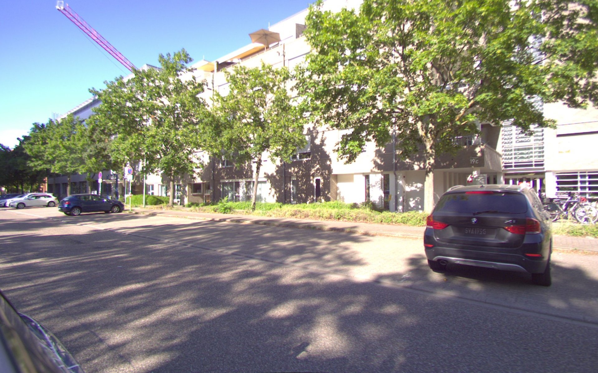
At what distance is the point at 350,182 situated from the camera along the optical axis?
2066 cm

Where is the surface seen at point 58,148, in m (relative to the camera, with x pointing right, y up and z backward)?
(-26.02, 3.94, -34.24)

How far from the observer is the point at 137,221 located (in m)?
16.9

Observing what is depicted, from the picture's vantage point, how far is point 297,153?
16.2 m

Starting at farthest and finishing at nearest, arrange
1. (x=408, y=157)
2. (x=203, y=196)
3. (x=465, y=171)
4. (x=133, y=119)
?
(x=203, y=196) > (x=133, y=119) > (x=465, y=171) > (x=408, y=157)

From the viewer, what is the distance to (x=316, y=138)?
2150 centimetres

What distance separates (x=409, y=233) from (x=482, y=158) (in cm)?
829

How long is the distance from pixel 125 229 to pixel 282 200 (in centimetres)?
1206

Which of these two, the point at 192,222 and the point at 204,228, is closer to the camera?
the point at 204,228

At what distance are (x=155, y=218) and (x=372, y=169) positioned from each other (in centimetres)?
1335

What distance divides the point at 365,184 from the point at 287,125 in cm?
642

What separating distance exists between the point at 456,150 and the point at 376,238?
7.46 metres

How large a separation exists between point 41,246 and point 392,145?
638 inches

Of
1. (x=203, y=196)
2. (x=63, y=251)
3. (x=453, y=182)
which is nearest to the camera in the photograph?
(x=63, y=251)

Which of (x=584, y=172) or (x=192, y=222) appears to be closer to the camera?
(x=192, y=222)

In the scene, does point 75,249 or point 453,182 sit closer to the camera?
point 75,249

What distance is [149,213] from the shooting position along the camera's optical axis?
21.7 metres

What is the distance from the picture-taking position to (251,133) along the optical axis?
16060 millimetres

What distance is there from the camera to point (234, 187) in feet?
90.4

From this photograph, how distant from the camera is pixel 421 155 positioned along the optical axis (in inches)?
662

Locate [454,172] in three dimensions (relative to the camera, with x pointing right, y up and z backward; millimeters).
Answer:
(10265, 785, -19908)

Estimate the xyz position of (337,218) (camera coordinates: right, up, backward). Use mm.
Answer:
(1856, -1374, -13340)

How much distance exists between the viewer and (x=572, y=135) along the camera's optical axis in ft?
56.8
